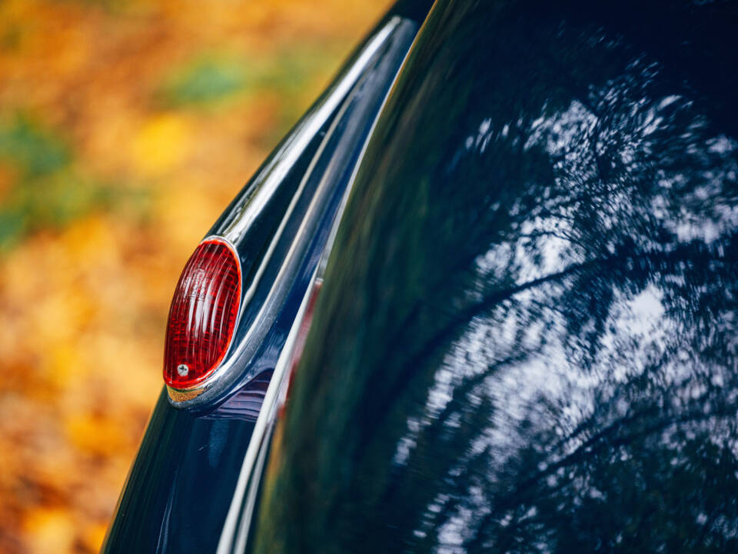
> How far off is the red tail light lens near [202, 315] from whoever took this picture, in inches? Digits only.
22
